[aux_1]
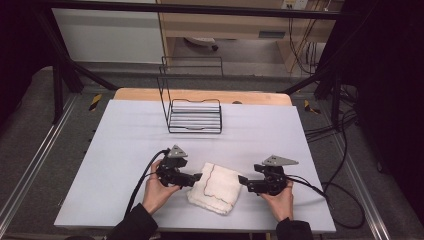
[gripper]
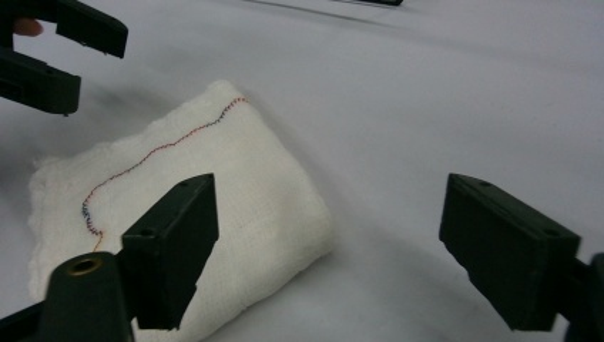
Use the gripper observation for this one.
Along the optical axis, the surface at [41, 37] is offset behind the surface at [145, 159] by 20 cm.
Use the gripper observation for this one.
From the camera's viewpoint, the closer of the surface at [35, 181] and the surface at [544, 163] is the surface at [544, 163].
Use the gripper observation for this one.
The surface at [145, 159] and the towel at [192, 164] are 3 cm apart.
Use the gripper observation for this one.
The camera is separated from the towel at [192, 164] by 17 cm.
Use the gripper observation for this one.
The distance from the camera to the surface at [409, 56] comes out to 20 cm.
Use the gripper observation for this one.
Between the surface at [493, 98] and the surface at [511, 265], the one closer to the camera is the surface at [511, 265].
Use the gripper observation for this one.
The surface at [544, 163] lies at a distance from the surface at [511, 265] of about 10 cm.
